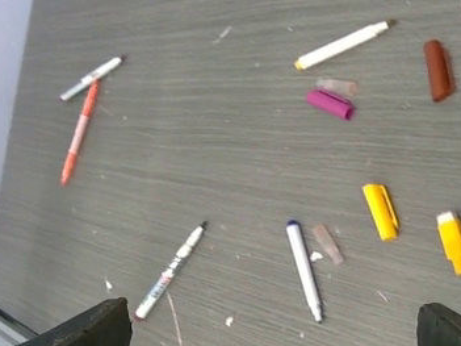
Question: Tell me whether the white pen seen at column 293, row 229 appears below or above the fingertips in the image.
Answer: Above

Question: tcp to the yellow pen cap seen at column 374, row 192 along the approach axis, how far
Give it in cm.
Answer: 18 cm

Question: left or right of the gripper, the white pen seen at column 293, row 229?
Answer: Right

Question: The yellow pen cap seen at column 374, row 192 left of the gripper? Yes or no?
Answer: No

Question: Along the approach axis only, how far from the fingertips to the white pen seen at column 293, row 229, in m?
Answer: 0.19 m

